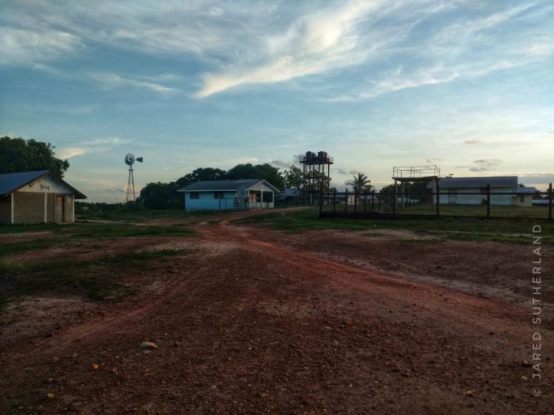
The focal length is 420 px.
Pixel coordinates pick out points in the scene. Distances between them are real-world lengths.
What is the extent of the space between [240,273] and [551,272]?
657 centimetres

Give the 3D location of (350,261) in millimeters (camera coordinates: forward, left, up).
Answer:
(11914, -2076, -1505)

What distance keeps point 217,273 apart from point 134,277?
1723mm

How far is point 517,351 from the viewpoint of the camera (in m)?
4.85

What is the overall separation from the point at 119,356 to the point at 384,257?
880cm

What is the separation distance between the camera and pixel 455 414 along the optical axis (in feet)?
11.6

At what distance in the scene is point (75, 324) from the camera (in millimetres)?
6047

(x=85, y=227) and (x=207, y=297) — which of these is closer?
(x=207, y=297)

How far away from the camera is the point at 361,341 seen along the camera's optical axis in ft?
16.8

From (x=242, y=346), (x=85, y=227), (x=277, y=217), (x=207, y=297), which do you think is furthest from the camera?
(x=277, y=217)

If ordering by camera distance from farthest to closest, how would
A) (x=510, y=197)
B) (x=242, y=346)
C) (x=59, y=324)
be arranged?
(x=510, y=197) > (x=59, y=324) > (x=242, y=346)

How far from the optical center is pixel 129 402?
12.2 feet

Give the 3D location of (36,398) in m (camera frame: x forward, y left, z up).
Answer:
(3.84, 2.17, -1.73)

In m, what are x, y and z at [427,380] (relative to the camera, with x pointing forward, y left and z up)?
(4.12, -1.46, -1.68)

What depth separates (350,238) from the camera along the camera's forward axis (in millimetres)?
15773

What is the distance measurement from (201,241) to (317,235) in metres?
4.93

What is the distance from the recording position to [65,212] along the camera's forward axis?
2877 centimetres

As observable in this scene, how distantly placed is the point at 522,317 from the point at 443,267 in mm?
4188

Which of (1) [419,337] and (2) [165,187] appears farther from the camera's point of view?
(2) [165,187]

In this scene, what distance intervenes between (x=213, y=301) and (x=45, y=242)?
10720 mm

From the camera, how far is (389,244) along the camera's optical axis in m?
14.0

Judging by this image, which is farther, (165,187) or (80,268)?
(165,187)

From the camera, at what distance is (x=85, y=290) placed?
7.84 meters
